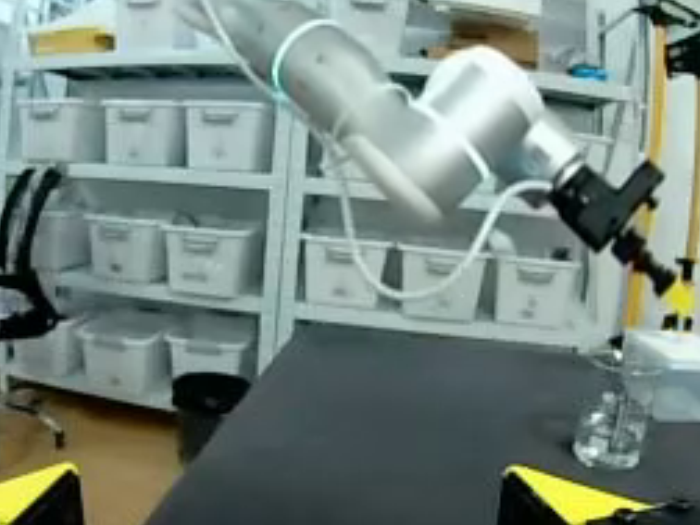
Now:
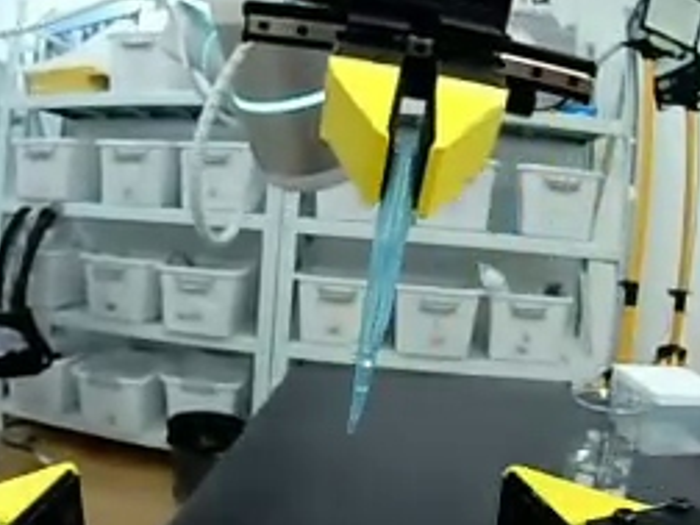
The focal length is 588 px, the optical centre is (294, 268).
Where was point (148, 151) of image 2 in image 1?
[153, 111]
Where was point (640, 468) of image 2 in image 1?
[653, 432]
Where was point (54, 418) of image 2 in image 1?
[58, 380]
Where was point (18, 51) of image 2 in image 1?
[22, 12]
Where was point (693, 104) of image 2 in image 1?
out of view
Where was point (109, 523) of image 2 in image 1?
[112, 487]
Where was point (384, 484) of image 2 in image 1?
[395, 444]
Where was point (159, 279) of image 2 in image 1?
[165, 239]
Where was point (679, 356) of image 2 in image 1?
[685, 325]
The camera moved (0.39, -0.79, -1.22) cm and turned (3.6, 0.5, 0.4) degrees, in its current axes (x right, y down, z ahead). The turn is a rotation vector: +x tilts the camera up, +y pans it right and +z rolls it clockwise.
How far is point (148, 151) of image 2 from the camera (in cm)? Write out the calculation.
In image 1: (153, 111)
Lens distortion: too large to triangulate
Depth by eye ≈ 201.2 cm
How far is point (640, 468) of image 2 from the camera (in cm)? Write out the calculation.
In image 1: (653, 432)
Lens distortion: too large to triangulate
Depth by eye ≈ 45.6 cm
